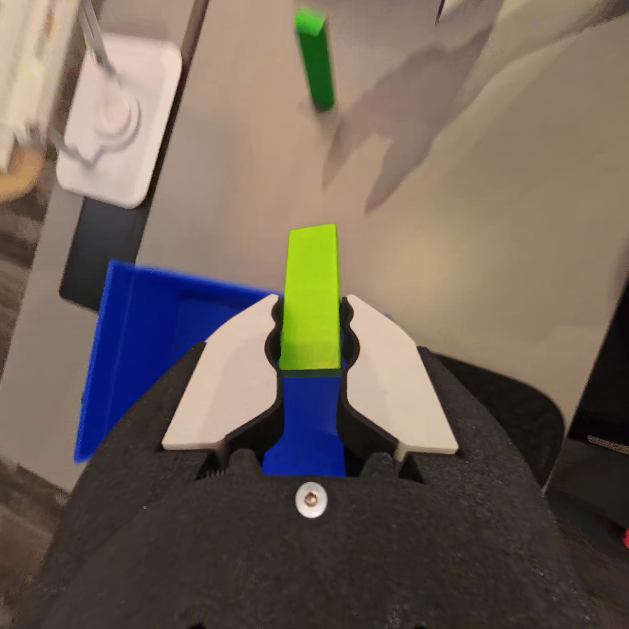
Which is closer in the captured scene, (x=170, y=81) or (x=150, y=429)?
(x=150, y=429)

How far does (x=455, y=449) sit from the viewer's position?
6.2 centimetres

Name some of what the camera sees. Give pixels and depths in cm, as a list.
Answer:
- dark green block (316, 64): 27.8 cm
- lime block (311, 299): 13.5 cm

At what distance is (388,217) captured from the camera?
320mm

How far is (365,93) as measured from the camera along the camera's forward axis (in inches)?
12.78

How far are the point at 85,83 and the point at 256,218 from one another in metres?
0.342

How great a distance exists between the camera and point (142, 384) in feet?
1.094

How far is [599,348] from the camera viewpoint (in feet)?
0.916

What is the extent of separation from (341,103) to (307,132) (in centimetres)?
5.3

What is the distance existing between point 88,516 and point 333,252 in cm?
13.3

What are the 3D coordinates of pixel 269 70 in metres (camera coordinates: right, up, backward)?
(-0.059, 0.321, -0.347)

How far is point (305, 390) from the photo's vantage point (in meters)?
0.336

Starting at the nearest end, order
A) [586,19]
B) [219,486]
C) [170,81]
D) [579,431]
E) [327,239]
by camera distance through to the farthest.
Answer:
1. [219,486]
2. [327,239]
3. [586,19]
4. [170,81]
5. [579,431]

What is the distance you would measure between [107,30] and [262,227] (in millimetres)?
393

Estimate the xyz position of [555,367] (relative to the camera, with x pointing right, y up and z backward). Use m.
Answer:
(0.262, -0.057, -0.287)

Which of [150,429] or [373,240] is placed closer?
[150,429]

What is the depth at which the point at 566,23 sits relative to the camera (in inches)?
11.23

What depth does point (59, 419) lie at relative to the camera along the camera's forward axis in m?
0.407
